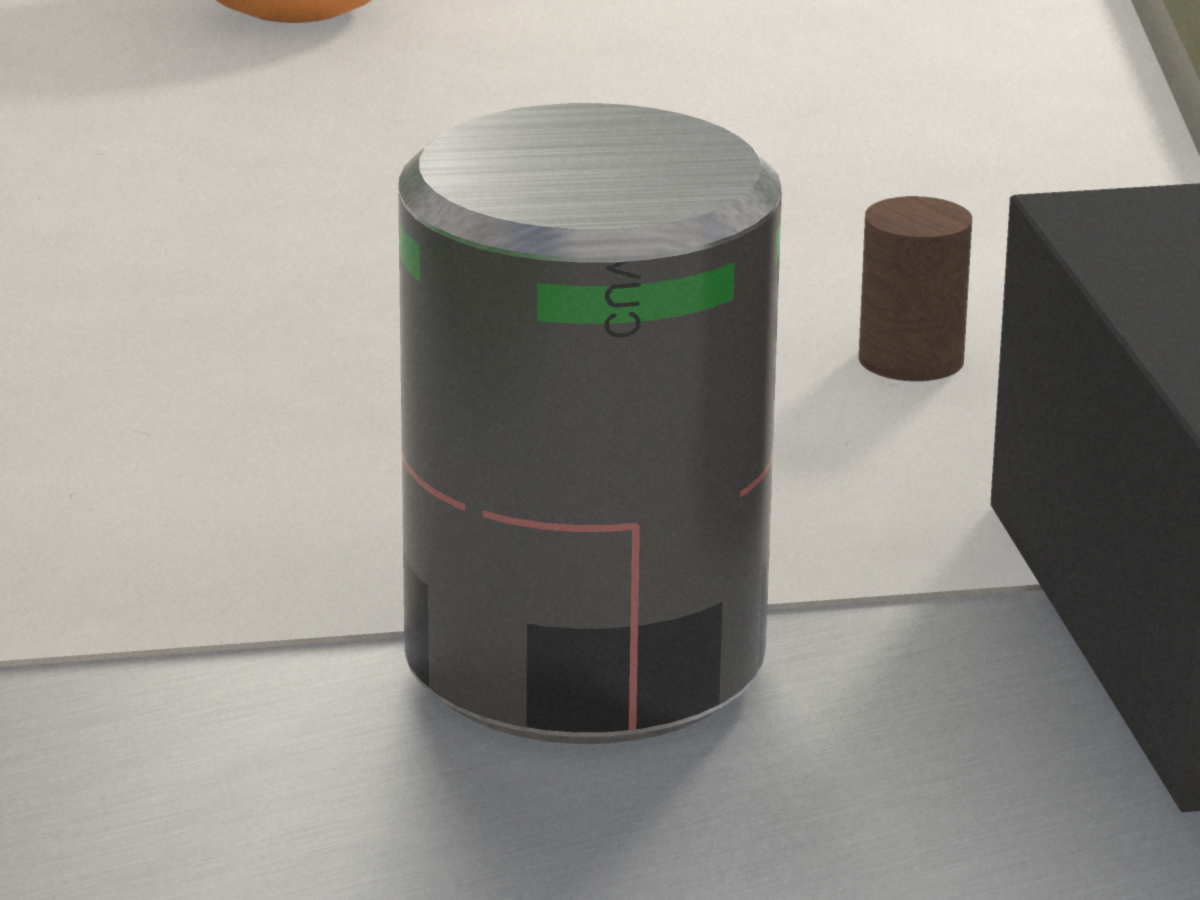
Q1. If I drew a straight line from the cylinder @ (x=914, y=288) to the can @ (x=587, y=418), how long would it be? Answer in a sentence.
A1. The cylinder @ (x=914, y=288) and the can @ (x=587, y=418) sit about 199 mm from each other.

Q2. Distance, pixel (x=1011, y=449) to pixel (x=437, y=152)? Answer in a sentence.
A2. Between pixel (x=1011, y=449) and pixel (x=437, y=152), the distance is 161 mm.

Q3. Can you tell if the cylinder @ (x=914, y=288) is closer to the camera than the can @ (x=587, y=418)? Reply YES or NO.
A3. NO

Q4. I need to know: is pixel (x=933, y=229) over 2000 mm from the camera? Reply YES or NO.
A4. NO

Q5. Can you tell how far pixel (x=1011, y=449) is from the camera? Answer in a sentence.
A5. Pixel (x=1011, y=449) has a depth from the camera of 815 mm.

Q6. From pixel (x=1164, y=194), how far is pixel (x=986, y=347)? Answer in a sentence.
A6. The distance separating pixel (x=1164, y=194) and pixel (x=986, y=347) is roughly 118 mm.

Q7. What is the depth value of pixel (x=693, y=420)? Answer in a sentence.
A7. The camera sees pixel (x=693, y=420) at a depth of 711 mm.

Q8. How far from the camera would you say pixel (x=437, y=152) is? Answer in a sentence.
A8. The distance between the camera and pixel (x=437, y=152) comes out to 726 mm.

